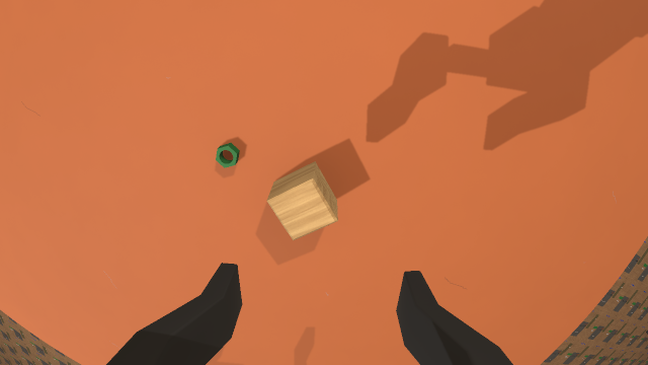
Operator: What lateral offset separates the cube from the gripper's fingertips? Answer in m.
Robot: Left: 0.010 m.
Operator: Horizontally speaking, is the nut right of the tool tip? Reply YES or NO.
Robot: NO.
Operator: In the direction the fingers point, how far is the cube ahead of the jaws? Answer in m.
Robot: Roughly 0.059 m.
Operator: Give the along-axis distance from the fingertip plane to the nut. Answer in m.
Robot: Roughly 0.084 m.
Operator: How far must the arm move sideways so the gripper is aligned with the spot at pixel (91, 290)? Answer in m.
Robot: Left: 0.227 m.
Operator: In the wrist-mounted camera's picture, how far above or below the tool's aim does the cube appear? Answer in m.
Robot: Up: 0.014 m.
